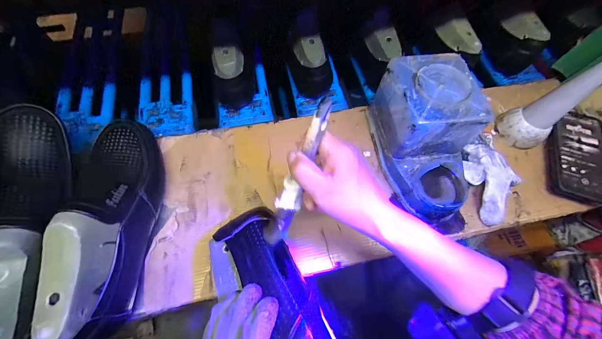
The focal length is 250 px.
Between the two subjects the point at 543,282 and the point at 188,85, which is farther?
the point at 188,85

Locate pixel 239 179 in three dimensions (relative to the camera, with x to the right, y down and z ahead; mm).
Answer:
(-92, 15, 377)

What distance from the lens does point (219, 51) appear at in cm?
39.6

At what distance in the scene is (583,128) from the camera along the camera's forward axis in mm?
402

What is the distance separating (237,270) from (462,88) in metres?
0.33

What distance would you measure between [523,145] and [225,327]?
48.5 centimetres

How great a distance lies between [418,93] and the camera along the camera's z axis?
30.2cm

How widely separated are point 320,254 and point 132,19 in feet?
2.10

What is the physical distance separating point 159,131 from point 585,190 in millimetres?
652

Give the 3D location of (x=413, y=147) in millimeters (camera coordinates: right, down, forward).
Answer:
(142, -28, 321)

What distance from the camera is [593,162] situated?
378 millimetres

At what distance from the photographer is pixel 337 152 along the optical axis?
0.751 feet

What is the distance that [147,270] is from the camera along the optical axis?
31.8 cm

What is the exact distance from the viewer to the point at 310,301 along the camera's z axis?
234 mm

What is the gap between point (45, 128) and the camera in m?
0.30

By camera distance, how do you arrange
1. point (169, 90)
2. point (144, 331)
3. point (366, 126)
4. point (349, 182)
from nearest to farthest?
point (349, 182) → point (366, 126) → point (169, 90) → point (144, 331)

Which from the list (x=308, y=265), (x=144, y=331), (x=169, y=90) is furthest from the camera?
(x=144, y=331)

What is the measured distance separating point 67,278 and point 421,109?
15.70 inches

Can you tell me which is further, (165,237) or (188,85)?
(188,85)

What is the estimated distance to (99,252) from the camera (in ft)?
0.86

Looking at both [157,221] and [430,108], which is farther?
[157,221]

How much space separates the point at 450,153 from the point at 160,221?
0.41 m

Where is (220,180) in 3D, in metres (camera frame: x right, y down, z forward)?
(-0.119, 0.016, 0.376)
